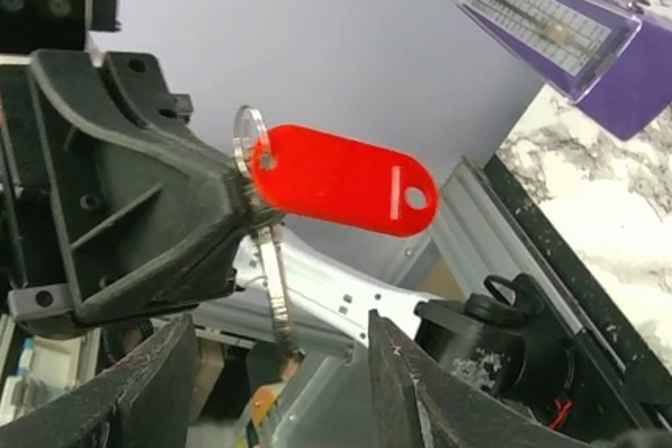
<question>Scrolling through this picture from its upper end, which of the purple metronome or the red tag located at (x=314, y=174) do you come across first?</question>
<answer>The purple metronome.</answer>
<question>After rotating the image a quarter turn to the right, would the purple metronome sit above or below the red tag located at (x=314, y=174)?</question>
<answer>Below.</answer>
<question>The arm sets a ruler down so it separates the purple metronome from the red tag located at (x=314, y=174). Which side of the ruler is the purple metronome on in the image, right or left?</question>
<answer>Right.</answer>
